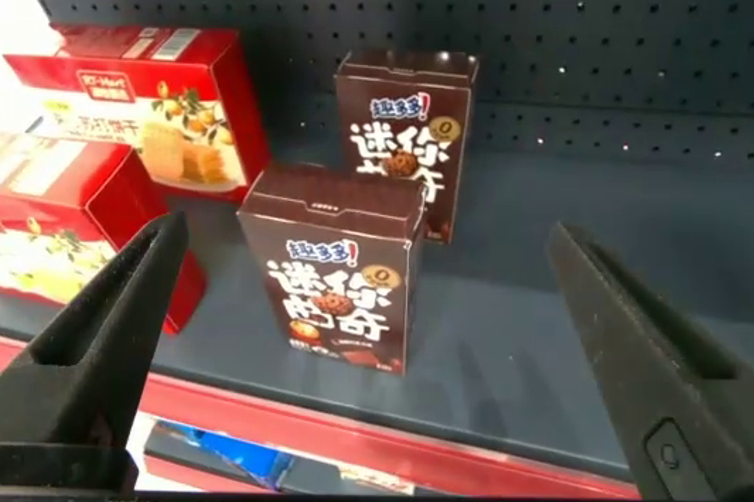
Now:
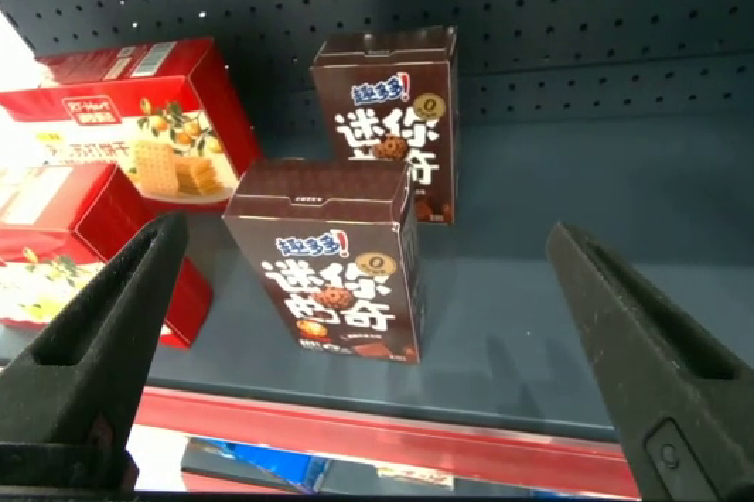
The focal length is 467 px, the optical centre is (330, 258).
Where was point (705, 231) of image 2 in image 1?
[684, 279]
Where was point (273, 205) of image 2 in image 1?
[289, 208]
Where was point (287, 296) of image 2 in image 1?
[287, 296]
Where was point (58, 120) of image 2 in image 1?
[69, 91]
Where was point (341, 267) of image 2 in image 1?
[346, 276]
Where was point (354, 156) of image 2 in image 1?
[363, 166]
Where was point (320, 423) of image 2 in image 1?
[301, 423]
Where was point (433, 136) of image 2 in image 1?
[443, 157]
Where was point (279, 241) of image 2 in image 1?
[290, 243]
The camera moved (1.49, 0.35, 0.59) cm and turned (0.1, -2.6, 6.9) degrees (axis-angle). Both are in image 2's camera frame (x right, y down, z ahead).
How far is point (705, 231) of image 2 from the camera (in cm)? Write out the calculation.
Same point in image 1: (684, 279)
Lens distortion: small
With the camera's turn undone = (684, 279) rotated by (-0.1, 2.6, -6.9) degrees = (719, 235)
Shift in x = 719 - 705 = 14 px
Pixels from centre = 719 - 330 = 389 px
Depth = (focal length * move right - pixels from centre * move ahead) / shift = (467 * 1.49 - 389 * 0.59) / 14 = (695.83 - 229.51) / 14 = 466.32 / 14 = 33.3 cm
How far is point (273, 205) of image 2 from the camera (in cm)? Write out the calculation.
Same point in image 1: (289, 208)
Lens distortion: small
With the camera's turn undone = (289, 208) rotated by (-0.1, 2.6, -6.9) degrees = (305, 213)
Shift in x = 305 - 273 = 32 px
Pixels from centre = 305 - 330 = -25 px
Depth = (focal length * move right - pixels from centre * move ahead) / shift = (467 * 1.49 - (-25) * 0.59) / 32 = (695.83 - (-14.75)) / 32 = 710.58 / 32 = 22.2 cm
